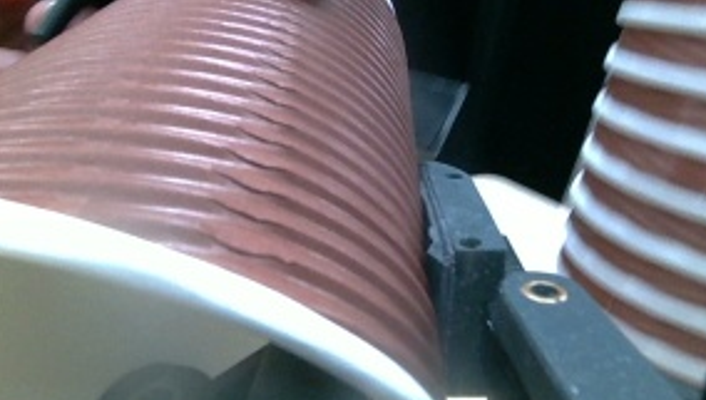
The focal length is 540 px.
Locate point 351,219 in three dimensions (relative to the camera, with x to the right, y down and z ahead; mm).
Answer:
(0, 2, 64)

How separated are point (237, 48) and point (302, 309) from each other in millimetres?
41

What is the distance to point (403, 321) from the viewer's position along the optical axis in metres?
0.062

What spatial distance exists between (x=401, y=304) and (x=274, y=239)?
0.018 m

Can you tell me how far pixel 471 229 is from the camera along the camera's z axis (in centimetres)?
8.0

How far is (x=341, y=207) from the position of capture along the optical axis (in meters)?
0.064

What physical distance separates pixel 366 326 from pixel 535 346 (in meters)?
0.021

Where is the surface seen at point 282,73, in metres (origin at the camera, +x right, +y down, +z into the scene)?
(-0.010, -0.018, 0.076)

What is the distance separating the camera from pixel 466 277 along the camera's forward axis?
0.243 feet

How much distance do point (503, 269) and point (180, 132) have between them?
0.152 feet

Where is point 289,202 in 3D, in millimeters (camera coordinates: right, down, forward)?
(-7, 0, 59)

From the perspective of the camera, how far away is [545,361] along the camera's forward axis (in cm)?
6.1

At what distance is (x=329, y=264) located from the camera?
0.058 metres

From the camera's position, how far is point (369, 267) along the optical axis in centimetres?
6.1

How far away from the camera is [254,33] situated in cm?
8.0

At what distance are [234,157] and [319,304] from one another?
0.019 m

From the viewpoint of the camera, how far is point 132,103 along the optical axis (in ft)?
0.200
